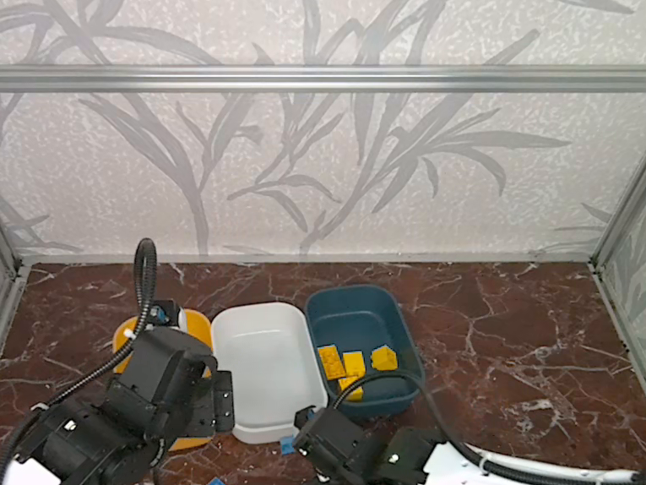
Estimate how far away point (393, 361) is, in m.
1.065
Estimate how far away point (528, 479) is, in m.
0.514
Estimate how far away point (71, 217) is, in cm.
119.4
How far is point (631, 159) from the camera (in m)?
1.102
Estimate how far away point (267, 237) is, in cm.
123.4
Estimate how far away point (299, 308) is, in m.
1.063
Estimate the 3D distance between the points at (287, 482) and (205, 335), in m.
0.277
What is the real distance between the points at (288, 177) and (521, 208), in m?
0.454
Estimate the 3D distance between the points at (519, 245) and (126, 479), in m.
1.024
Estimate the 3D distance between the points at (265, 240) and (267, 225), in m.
0.034
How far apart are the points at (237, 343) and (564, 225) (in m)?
0.685
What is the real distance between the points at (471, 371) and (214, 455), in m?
0.459
